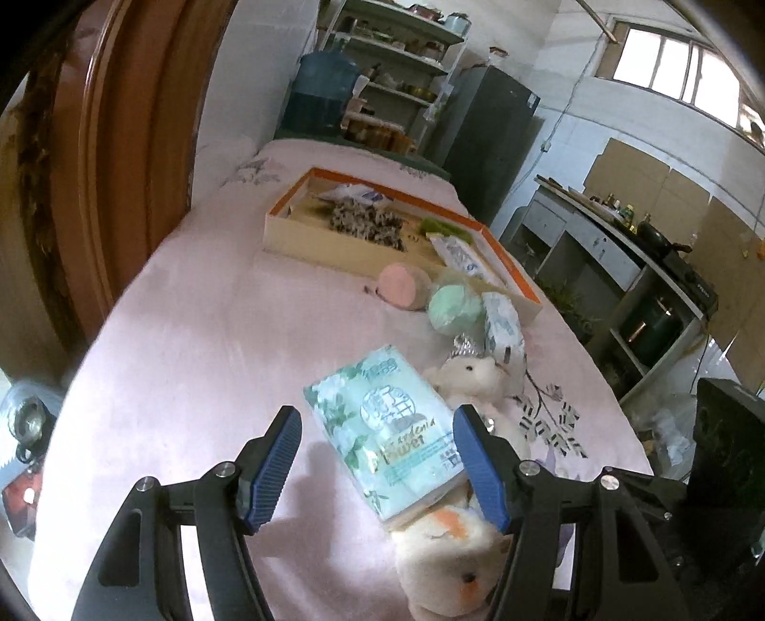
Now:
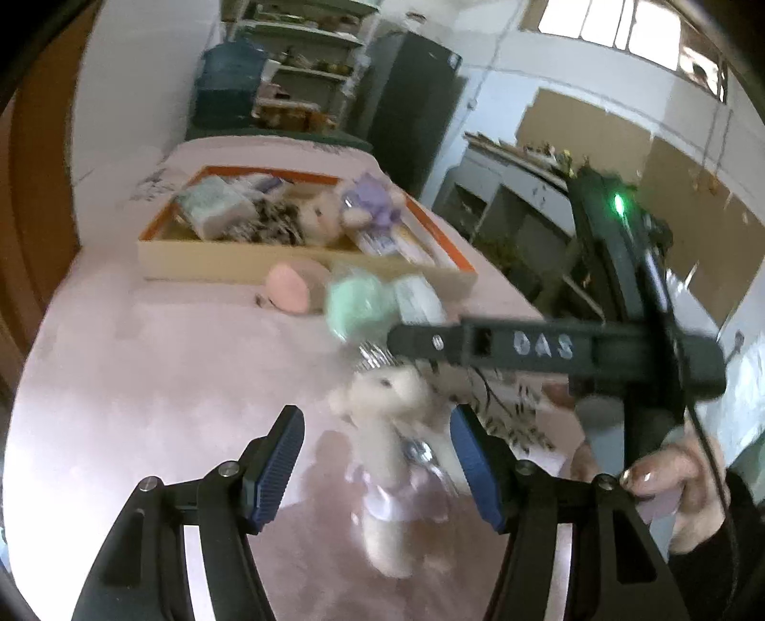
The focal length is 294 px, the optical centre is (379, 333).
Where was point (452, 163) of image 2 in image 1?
[521, 203]
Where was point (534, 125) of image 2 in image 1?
[602, 176]
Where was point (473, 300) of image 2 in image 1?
[534, 328]
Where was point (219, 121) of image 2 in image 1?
[308, 125]
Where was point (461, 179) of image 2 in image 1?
[528, 221]
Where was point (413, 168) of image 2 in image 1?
[483, 203]
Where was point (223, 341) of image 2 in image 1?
[338, 314]
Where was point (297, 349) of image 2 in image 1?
[399, 334]
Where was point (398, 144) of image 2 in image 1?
[472, 177]
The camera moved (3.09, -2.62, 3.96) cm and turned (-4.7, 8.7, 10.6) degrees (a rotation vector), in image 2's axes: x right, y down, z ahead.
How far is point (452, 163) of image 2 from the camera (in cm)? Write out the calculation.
In image 1: (521, 203)
Lens distortion: too large to triangulate
Depth ≈ 213.3 cm
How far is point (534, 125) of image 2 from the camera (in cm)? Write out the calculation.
In image 1: (602, 176)
Lens distortion: too large to triangulate
Depth ≈ 139.7 cm
